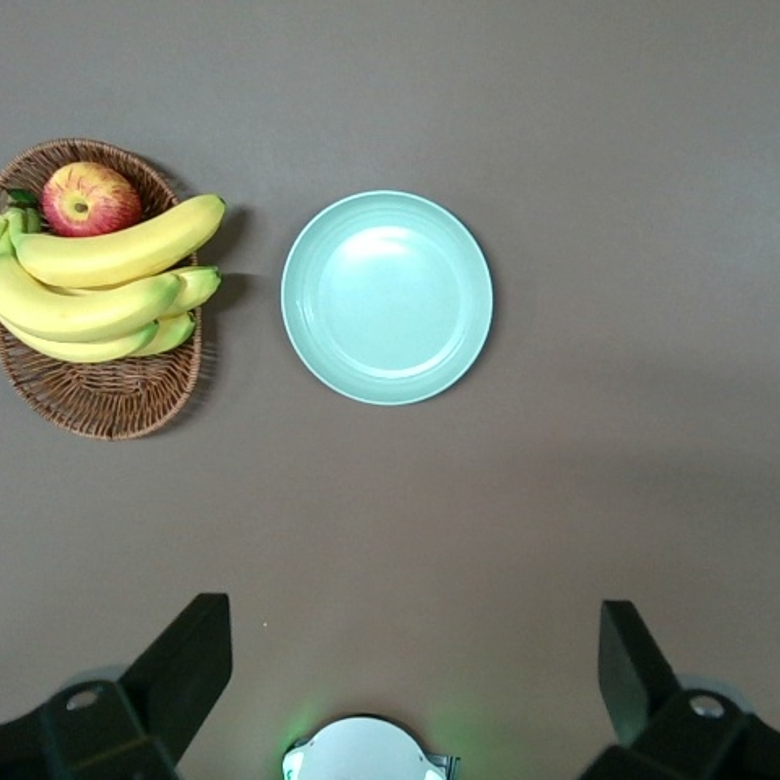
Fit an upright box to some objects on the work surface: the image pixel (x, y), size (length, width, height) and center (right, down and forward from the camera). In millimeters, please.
turquoise plate: [387, 298]; [193, 193, 19]; [-2, -87, 607] mm

